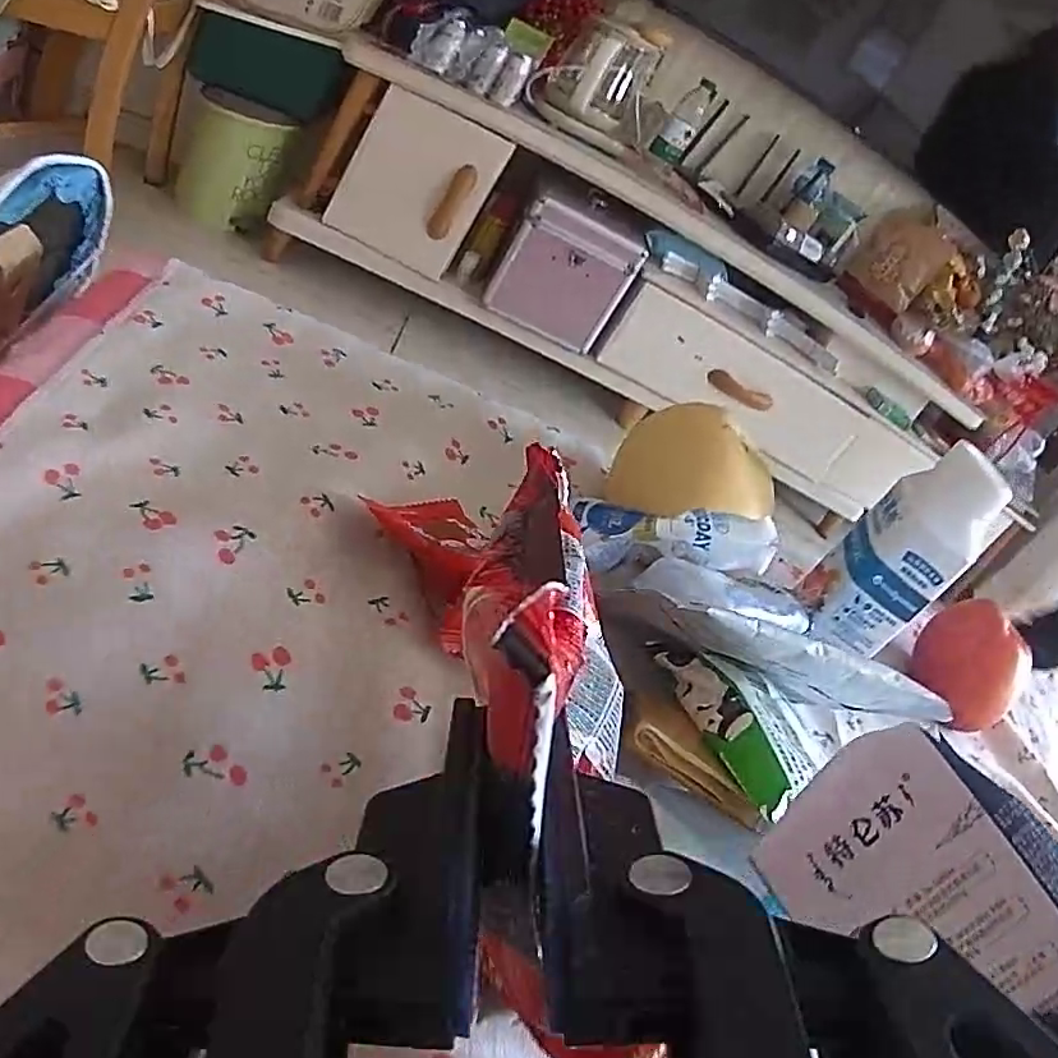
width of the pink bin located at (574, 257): 0.7 feet
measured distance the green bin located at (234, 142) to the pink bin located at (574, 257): 2.2 feet
